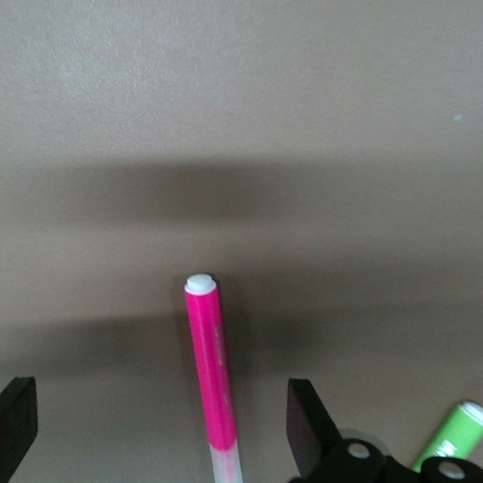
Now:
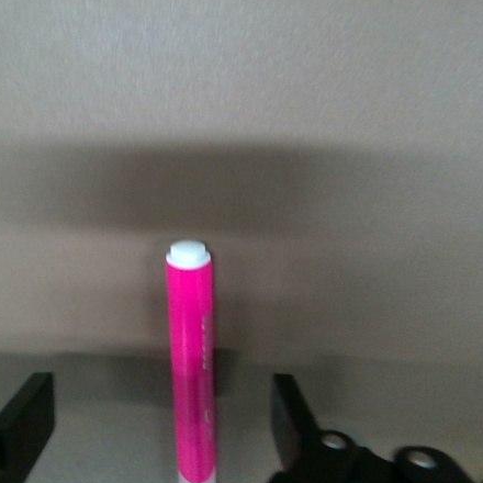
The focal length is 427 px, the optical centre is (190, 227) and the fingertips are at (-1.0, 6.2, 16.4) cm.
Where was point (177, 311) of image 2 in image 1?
[196, 325]
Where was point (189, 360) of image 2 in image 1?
[209, 360]
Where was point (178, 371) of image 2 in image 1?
[202, 372]
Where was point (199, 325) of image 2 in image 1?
[213, 332]
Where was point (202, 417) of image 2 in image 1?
[223, 401]
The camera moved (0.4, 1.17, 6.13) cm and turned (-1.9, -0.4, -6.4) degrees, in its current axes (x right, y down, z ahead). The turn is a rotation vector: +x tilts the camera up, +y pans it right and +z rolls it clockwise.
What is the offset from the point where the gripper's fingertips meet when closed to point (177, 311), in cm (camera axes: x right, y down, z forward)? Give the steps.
In image 1: (196, 325)
Lens distortion: small
With the camera's turn undone = (196, 325) rotated by (1.9, 0.4, 6.4) degrees = (189, 310)
Disparity in x = 189 - 177 = 12 px
Pixels from centre = 189 - 190 = -1 px
Depth = (focal length · move right - pixels from centre · move ahead) / disparity = (427 · 0.4 - (-1) · 6.13) / 12 = (170.8 - (-6.13)) / 12 = 176.93 / 12 = 14.7 cm
Right of the camera = (x - centre x) · depth / focal length = (177 - 190) · 14.7 / 427 = -0.4 cm
Down from the camera = (y - centre y) · depth / focal length = (311 - 227) · 14.7 / 427 = 2.9 cm
From the fingertips = (right, down, depth) - fingertips = (-0.4, 2.9, 14.7) - (-1.0, 6.2, 16.4) = (0.6, -3.3, -1.7) cm
If I closed now, would that point be between the fingertips? no
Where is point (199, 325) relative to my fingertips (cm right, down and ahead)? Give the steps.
In image 1: (213, 332)
Lens distortion: small
With the camera's turn undone = (213, 332) rotated by (1.9, 0.4, 6.4) degrees = (205, 319)
Disparity in x = 205 - 199 = 6 px, too small to triangulate
Estimated depth ≈ 14.8 cm
Right of the camera = (x - centre x) · depth / focal length = (199 - 190) · 14.8 / 427 = 0.3 cm
Down from the camera = (y - centre y) · depth / focal length = (325 - 227) · 14.8 / 427 = 3.4 cm
From the fingertips = (right, down, depth) - fingertips = (0.3, 3.4, 14.8) - (-1.0, 6.2, 16.4) = (1.3, -2.8, -1.6) cm
If I closed now, would that point be between the fingertips? no
